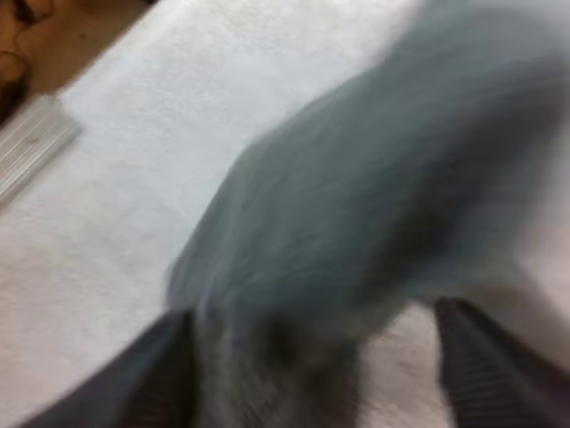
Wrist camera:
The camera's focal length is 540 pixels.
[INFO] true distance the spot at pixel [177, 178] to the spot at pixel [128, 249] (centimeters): 7.9
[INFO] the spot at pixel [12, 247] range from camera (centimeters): 53.2
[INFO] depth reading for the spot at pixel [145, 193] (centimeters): 51.5
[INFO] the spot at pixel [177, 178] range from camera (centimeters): 51.2
